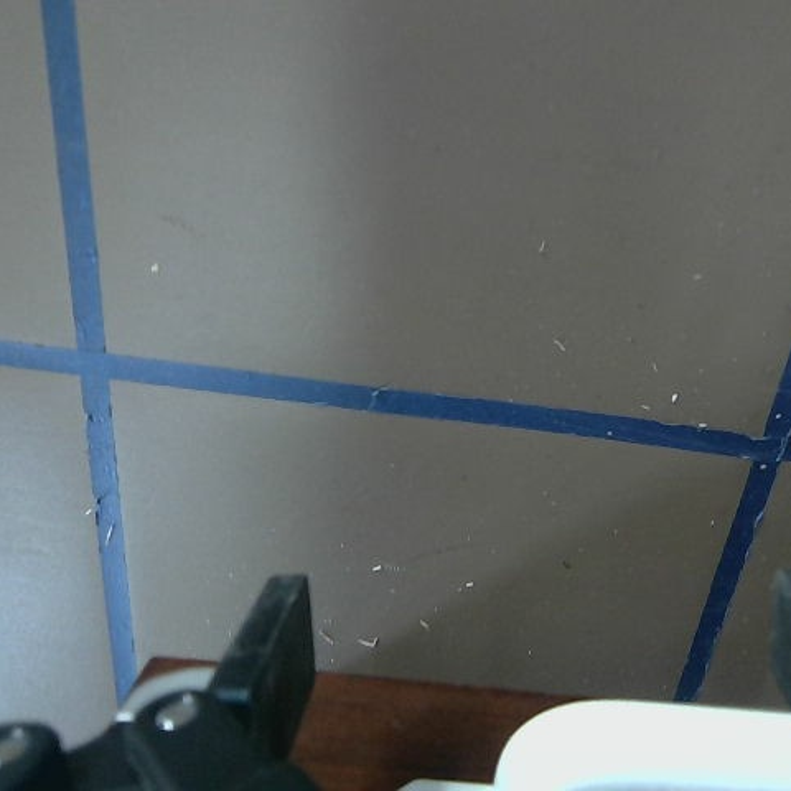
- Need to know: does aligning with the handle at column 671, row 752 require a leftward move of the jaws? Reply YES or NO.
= NO
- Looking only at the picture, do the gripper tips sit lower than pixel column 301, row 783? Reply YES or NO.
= NO
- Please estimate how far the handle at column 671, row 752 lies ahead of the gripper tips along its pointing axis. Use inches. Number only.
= 0.8
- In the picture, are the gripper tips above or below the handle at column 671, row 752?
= above
